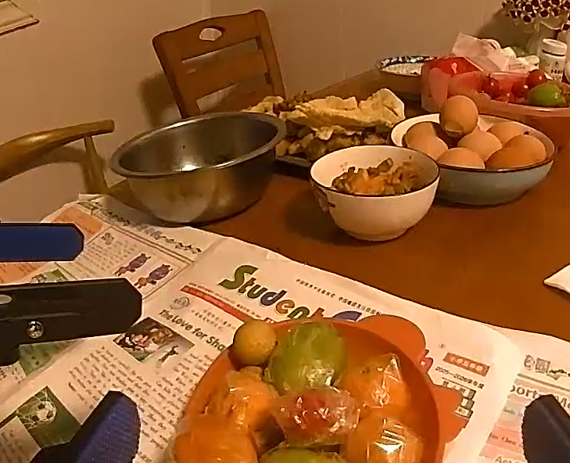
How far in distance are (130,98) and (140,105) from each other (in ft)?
0.127

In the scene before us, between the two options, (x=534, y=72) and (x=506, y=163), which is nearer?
(x=506, y=163)

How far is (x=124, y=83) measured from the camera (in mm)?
1247

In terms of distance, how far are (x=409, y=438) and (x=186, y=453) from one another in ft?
0.331

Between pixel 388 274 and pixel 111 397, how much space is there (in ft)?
0.985

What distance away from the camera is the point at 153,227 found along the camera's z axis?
1.591 ft

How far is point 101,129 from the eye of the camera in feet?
3.511

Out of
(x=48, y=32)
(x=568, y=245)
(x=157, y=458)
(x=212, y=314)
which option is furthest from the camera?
(x=48, y=32)

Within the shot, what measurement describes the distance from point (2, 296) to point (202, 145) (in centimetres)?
47.1

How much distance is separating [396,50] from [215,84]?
1.602 feet

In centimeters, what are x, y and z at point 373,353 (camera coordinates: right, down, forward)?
(5.2, 7.2, 27.4)

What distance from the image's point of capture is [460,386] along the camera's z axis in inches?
10.20

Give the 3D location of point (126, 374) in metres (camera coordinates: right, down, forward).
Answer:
(-0.110, 0.095, 0.306)

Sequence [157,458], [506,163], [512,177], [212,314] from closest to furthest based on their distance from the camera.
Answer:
[157,458]
[212,314]
[512,177]
[506,163]

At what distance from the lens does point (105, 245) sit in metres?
0.469

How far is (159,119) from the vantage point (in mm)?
1385

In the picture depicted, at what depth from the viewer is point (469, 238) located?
40.8 centimetres

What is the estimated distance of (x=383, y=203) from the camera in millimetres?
371

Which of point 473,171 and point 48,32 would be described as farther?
point 48,32

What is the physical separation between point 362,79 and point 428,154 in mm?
544

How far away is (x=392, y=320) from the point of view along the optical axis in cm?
28.8

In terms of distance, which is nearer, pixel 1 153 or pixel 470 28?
pixel 1 153

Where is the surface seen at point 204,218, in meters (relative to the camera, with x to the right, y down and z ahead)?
(-0.079, -0.013, 0.468)
